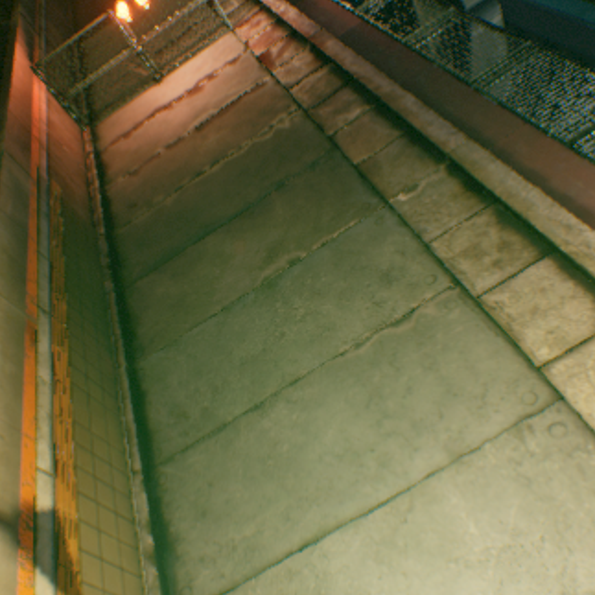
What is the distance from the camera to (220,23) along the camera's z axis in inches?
625

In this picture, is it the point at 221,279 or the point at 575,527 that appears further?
the point at 221,279

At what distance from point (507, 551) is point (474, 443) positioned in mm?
1088

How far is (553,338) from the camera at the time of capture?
6.32 m

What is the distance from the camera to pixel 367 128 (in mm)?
10266

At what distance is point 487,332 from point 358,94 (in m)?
6.07

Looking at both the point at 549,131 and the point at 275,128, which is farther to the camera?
the point at 275,128

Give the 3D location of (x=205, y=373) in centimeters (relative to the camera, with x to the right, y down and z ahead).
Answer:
(-134, 110, 839)

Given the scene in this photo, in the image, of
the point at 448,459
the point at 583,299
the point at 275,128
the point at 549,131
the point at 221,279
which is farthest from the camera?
the point at 275,128

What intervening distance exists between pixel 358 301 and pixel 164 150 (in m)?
7.57

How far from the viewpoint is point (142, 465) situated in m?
7.68

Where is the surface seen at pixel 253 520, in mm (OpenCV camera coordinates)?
(-510, 2523, 6578)

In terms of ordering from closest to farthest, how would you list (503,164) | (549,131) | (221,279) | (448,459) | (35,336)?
(448,459), (35,336), (503,164), (549,131), (221,279)

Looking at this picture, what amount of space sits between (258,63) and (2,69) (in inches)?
248

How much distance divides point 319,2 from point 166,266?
8.66 meters

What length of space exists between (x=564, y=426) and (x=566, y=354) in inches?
31.4

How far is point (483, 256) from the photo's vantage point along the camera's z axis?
7.40m

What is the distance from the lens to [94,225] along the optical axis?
12.3 meters

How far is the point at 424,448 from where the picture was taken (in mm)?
6231

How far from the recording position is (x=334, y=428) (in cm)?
687

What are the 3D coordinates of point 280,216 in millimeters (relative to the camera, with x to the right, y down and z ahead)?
(-298, -1343, 9904)

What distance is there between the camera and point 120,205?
42.0ft

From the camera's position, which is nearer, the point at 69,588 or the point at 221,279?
the point at 69,588
